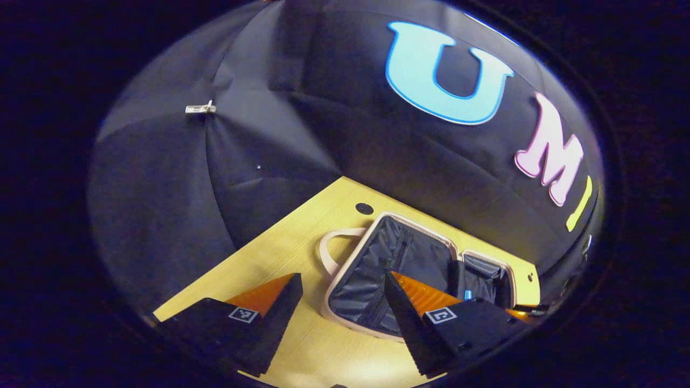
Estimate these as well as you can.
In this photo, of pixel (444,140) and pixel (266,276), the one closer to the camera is pixel (266,276).
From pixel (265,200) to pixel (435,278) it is 55.6 cm.
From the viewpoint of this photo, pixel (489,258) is 33.2 cm away.
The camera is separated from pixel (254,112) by 38.2 cm.
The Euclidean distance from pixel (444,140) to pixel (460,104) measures 11.5 cm.
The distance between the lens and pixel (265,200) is 54.9 cm.
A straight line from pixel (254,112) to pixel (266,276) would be 46.4 cm long.
